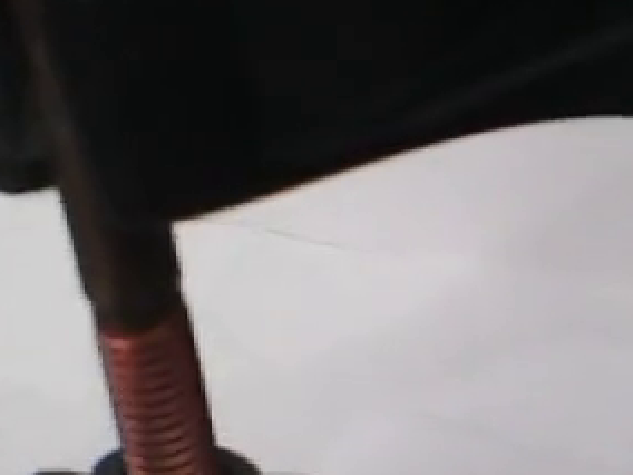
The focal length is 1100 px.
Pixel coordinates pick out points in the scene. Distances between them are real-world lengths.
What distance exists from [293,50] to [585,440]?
466 millimetres

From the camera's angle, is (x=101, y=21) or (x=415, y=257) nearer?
(x=101, y=21)

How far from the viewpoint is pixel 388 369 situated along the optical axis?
1.877 ft

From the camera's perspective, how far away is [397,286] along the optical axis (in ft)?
2.173

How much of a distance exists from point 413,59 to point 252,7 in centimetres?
1.6

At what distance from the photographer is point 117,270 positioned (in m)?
0.093

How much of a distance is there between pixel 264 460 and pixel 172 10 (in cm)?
42.5

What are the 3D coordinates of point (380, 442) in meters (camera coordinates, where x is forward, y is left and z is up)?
(0.511, -0.029, -0.094)

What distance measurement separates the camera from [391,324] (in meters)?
0.618

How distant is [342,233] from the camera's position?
2.335ft

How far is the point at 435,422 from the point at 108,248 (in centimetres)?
45.2

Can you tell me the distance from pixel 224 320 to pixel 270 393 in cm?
8.2

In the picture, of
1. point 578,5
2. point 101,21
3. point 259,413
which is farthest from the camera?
point 259,413

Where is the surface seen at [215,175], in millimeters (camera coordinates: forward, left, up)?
(86, 8, 5)

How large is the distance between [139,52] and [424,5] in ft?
0.084

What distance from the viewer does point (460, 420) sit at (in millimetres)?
533

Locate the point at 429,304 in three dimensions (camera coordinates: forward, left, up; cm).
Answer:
(64.3, -6.3, -3.8)

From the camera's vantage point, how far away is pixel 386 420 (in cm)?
52.8

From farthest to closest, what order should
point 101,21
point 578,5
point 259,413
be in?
point 259,413 > point 578,5 > point 101,21

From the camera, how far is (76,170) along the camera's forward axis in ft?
0.288

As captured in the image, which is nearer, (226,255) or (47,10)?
(47,10)

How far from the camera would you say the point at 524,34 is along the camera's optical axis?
0.324 feet

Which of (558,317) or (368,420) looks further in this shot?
(558,317)
